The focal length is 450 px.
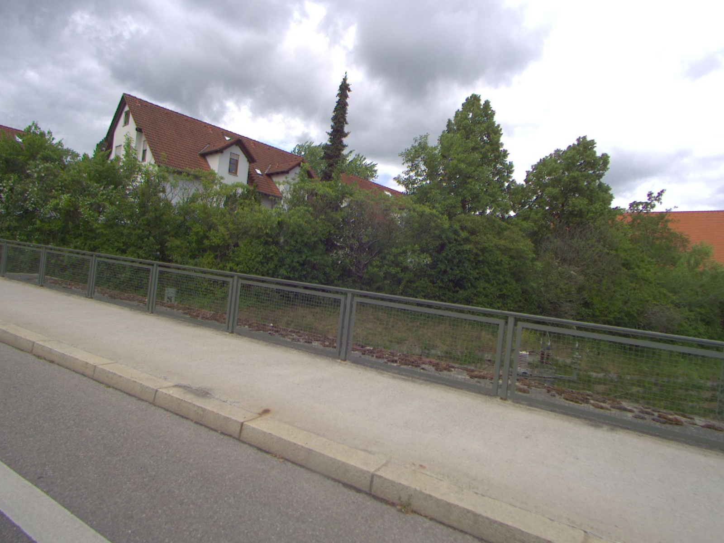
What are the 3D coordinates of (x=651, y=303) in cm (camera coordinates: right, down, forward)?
(1672, 177, 2593)

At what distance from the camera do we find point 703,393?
88.1ft

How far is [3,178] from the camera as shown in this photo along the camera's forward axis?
1837 centimetres

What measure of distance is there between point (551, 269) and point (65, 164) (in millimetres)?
25665

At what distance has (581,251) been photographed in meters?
25.5

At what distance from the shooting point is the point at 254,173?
3434 cm

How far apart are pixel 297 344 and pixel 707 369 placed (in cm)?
3035

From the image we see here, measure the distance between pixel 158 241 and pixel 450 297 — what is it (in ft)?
48.3

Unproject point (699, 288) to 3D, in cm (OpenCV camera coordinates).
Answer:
(2447, 119, 3264)

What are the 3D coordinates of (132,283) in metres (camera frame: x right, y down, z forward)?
(-10.17, 0.50, 19.70)

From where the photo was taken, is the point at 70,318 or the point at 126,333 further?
the point at 70,318

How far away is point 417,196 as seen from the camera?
85.8 feet

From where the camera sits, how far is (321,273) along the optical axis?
22.1 m

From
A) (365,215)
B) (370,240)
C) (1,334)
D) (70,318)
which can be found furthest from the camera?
(365,215)

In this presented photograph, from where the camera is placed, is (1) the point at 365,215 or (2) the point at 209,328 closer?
(2) the point at 209,328

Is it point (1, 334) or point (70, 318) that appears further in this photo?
point (70, 318)

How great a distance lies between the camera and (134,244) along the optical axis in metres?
19.4

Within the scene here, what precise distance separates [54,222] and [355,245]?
13.6m

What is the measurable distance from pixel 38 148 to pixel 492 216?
22568 mm

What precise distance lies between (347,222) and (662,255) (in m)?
27.0

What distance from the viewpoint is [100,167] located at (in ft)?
62.7

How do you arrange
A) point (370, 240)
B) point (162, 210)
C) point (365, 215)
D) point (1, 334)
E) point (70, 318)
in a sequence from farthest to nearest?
point (365, 215)
point (370, 240)
point (162, 210)
point (70, 318)
point (1, 334)

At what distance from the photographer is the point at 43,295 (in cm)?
1075
